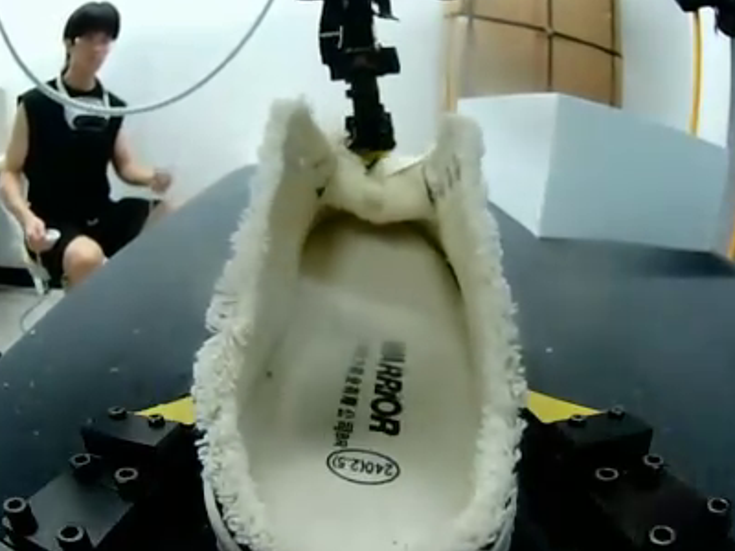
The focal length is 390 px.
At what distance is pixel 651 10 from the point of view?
1034mm

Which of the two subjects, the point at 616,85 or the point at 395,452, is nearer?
the point at 395,452

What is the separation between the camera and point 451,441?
0.091 m

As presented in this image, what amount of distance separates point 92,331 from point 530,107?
419 mm

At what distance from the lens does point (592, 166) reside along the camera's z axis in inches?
12.90

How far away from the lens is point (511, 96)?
1.316ft

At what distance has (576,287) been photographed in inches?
9.97

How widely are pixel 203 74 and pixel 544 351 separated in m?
1.593

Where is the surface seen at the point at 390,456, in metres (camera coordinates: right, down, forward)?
(0.005, 0.044, 0.087)

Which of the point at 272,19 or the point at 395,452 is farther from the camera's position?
the point at 272,19

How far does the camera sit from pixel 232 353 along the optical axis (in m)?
0.082

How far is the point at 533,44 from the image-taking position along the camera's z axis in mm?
1218

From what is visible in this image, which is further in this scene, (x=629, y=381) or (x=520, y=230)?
(x=520, y=230)

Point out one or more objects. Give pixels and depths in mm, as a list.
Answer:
- pale insole (361, 373): 120 mm

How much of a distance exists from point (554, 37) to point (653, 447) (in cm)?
161.5

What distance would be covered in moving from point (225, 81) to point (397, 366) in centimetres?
156.9

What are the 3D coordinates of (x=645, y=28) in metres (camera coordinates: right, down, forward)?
(1.200, -1.041, 1.093)

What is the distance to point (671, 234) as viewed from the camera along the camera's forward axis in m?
0.359
